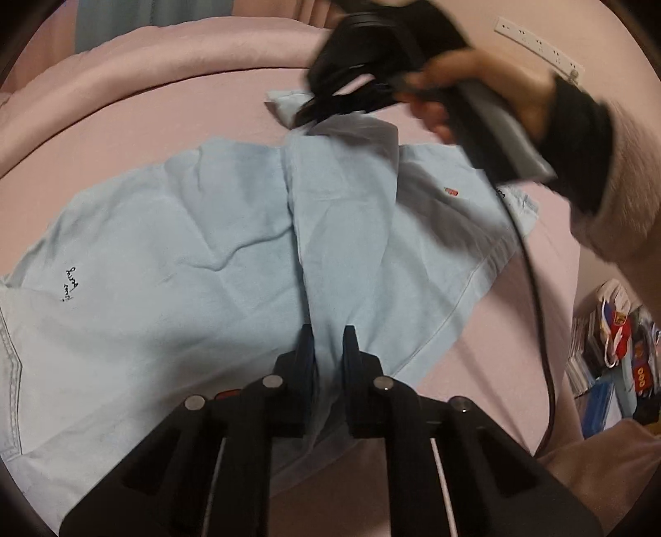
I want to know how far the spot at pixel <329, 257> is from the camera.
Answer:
137 mm
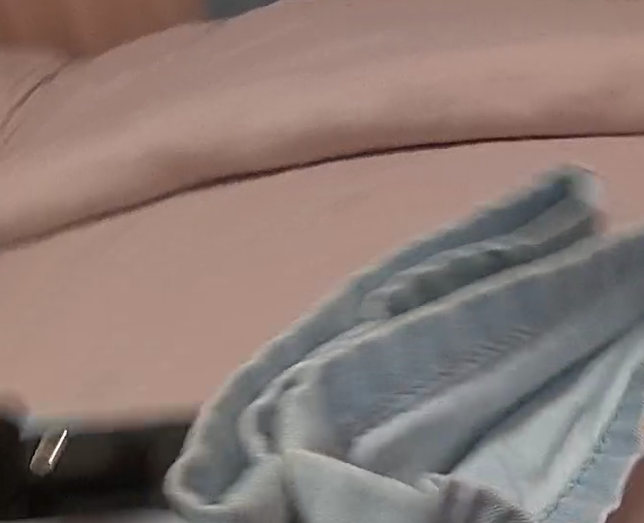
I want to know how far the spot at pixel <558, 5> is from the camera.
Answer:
641 mm
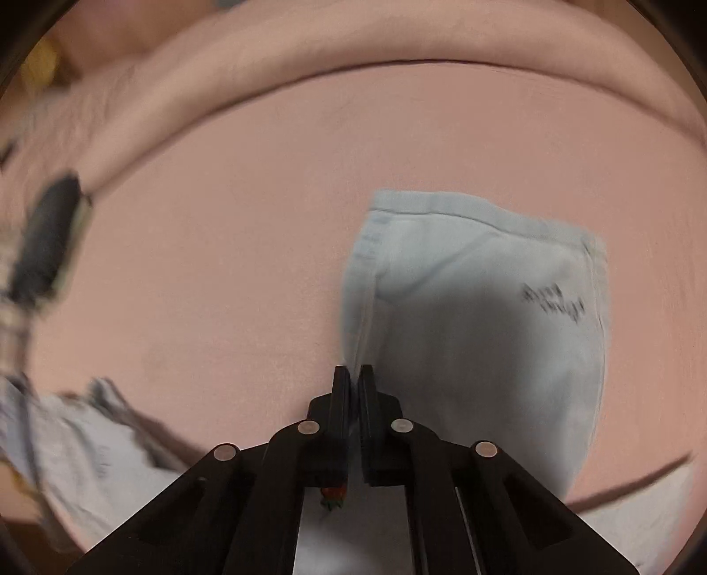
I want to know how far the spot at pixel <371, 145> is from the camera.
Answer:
191 mm
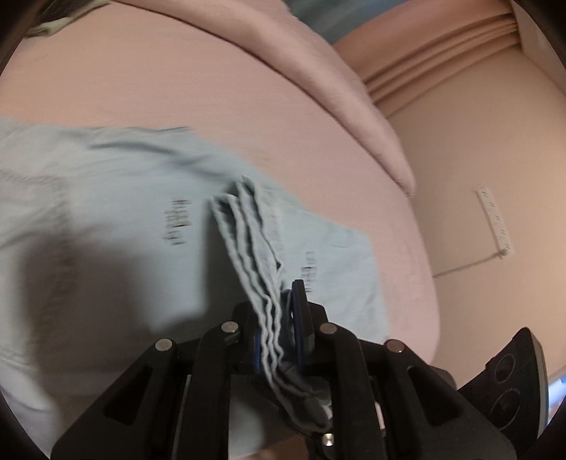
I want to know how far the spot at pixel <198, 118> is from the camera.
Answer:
167 mm
